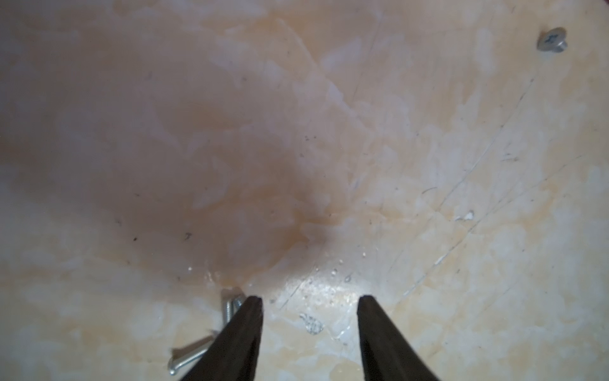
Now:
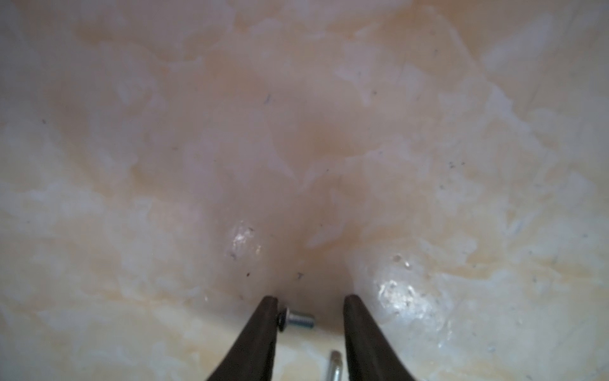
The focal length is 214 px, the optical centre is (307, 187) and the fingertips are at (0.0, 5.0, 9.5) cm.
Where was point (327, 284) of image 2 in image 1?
[215, 241]
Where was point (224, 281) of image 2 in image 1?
[108, 248]
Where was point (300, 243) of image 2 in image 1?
[187, 205]
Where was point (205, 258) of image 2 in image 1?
[86, 227]
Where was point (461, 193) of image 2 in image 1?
[315, 160]
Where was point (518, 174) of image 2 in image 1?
[352, 146]
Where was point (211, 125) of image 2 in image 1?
[89, 95]
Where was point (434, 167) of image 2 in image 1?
[294, 140]
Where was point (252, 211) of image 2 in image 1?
[138, 178]
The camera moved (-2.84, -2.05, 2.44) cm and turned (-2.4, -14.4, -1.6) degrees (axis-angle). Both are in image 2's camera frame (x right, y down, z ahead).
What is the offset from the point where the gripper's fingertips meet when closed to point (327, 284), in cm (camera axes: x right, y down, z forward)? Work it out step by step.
In image 1: (215, 241)
Lens distortion: small
Without the rotation = (215, 241) rotated by (2.4, 14.4, 1.6) degrees = (273, 226)
Parallax in y = 226 - 284 = -58 px
Pixels from centre = 226 - 187 = 39 px
Depth = (focal length · move down - pixels from centre · move ahead) / parallax = (214 · (-2.05) - 39 · 2.44) / (-58) = (-438.7 - 95.16) / (-58) = -533.86 / (-58) = 9.2 cm
Right of the camera ≈ 0.9 cm
Down from the camera ≈ 3.9 cm
From the fingertips = (right, down, depth) - fingertips = (0.9, 3.9, 9.2) - (0.0, 5.0, 9.5) = (0.9, -1.1, -0.3) cm
Between the fingers? maybe
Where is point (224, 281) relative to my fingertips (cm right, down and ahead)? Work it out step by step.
In image 1: (108, 248)
Lens distortion: small
Without the rotation = (108, 248) rotated by (2.4, 14.4, 1.6) degrees = (191, 225)
Parallax in y = 225 - 281 = -56 px
Pixels from centre = 225 - 187 = 38 px
Depth = (focal length · move down - pixels from centre · move ahead) / parallax = (214 · (-2.05) - 38 · 2.44) / (-56) = (-438.7 - 92.72) / (-56) = -531.42 / (-56) = 9.5 cm
Right of the camera ≈ -3.7 cm
Down from the camera ≈ 3.9 cm
From the fingertips = (right, down, depth) - fingertips = (-3.7, 3.9, 9.5) - (0.0, 5.0, 9.5) = (-3.7, -1.1, 0.0) cm
Between the fingers? maybe
